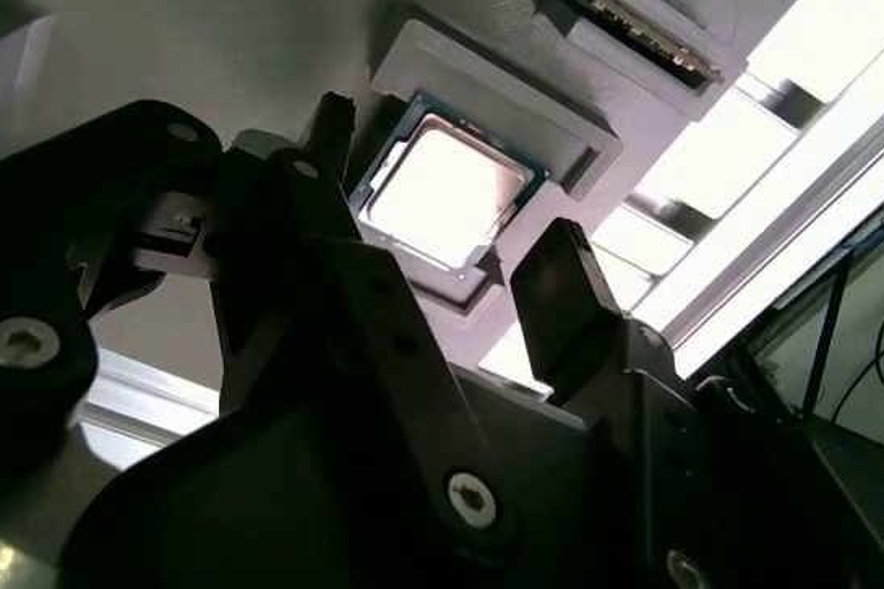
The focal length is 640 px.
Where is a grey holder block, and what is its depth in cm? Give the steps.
Location: (427, 57)
Opposite edges: (388, 46), (609, 166)
Span in the image = sqrt((609 - 388)**2 + (166 - 46)**2) = 251 px
True span ~ 5.9 cm
Distance from the camera = focal length * true span / span in the image = 640 * 5.9 / 251 = 15.0 cm
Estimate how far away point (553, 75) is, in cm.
15.0
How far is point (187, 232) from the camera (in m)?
0.104
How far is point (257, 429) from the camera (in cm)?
6.9
